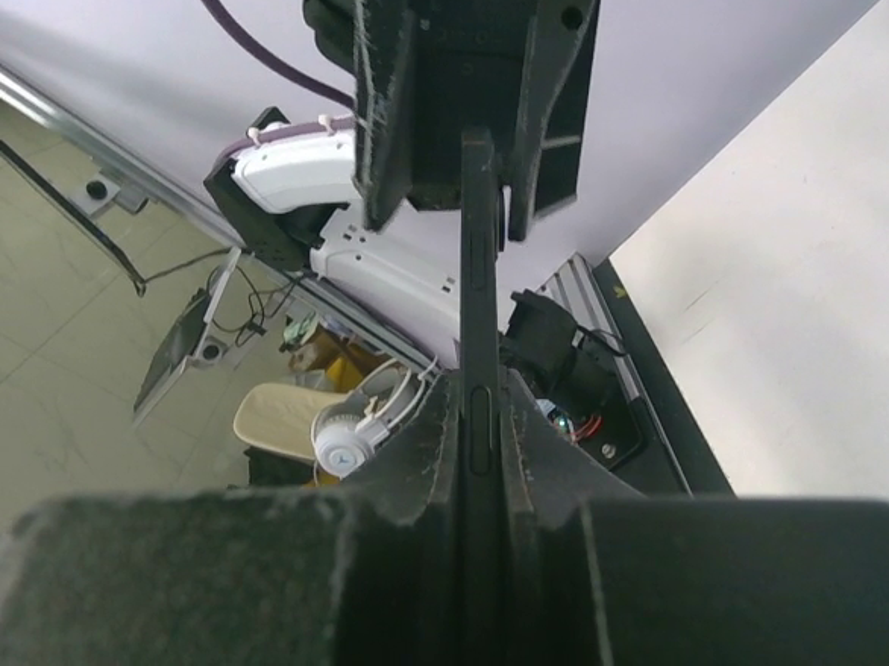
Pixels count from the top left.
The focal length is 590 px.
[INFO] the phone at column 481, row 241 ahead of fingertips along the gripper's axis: 2 cm
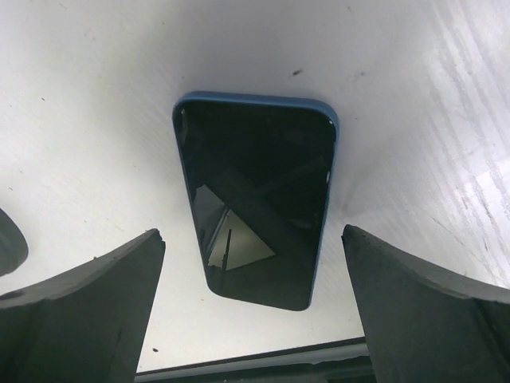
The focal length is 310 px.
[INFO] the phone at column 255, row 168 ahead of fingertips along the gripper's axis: 2 cm
